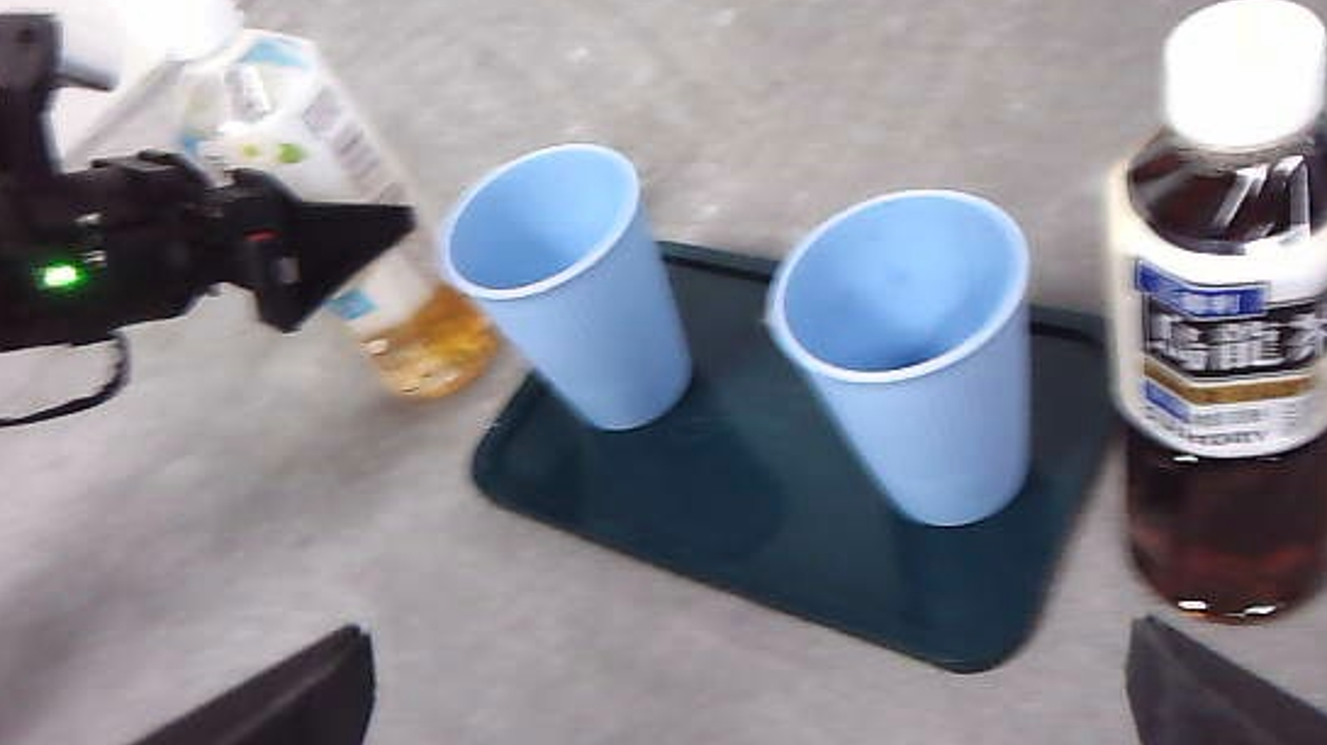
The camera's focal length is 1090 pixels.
How wide is the cup at (x=902, y=300) from the gripper's point of view? (in centimetres) Round it.
8
Depth-wise, the bottle at (x=1247, y=215) or the tray: which comes first?
bottle
Longest visible extent of the cup at (x=902, y=300)? (in centimetres) Round it.
12
